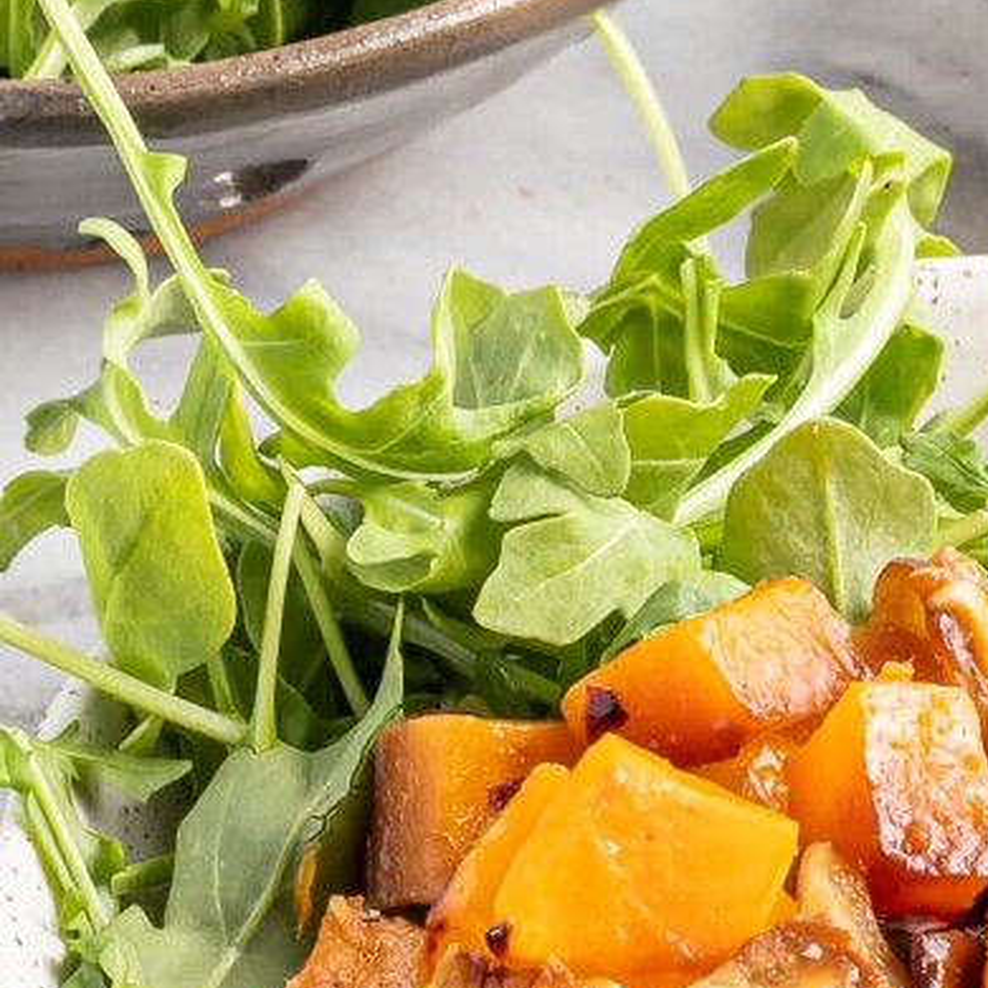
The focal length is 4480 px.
Question: Say the depth of the arugula stem at pixel [274, 621]. Report lengths in cm.
Answer: ~43.0 centimeters

Question: Camera distance of the spot at pixel [779, 490], in cm?
Answer: ~43.5 centimeters

Question: depth from camera for the spot at pixel [832, 857]
Report lengths in cm.
Answer: ~40.1 centimeters

Question: Report the depth value at the spot at pixel [624, 556]. Report lengths in cm.
Answer: ~42.4 centimeters

Question: From this vantage point, how far off is the spot at pixel [287, 616], in cm?
Answer: ~44.3 centimeters

